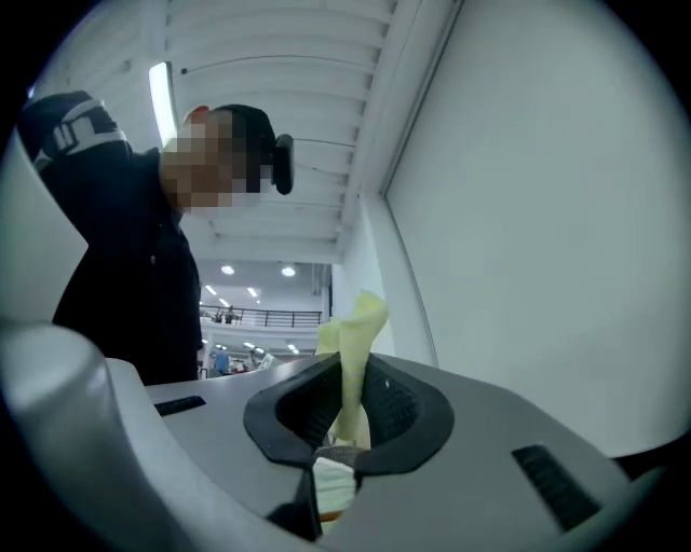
distance camera the point at x=441, y=207
=> 722 mm.
What's the range from the camera to the point at x=375, y=203?
=> 1339 mm.
Identify the one closer to the camera: the point at x=295, y=157 or the point at x=481, y=231.
=> The point at x=481, y=231.
Estimate depth: the point at x=273, y=195.
=> 1654 mm.
Please verify whether the lens is less than 1000 mm from the point at x=454, y=289. Reply YES or NO.
=> YES.
Tell me the distance from the viewpoint to the point at x=388, y=155.
=> 1146 mm.
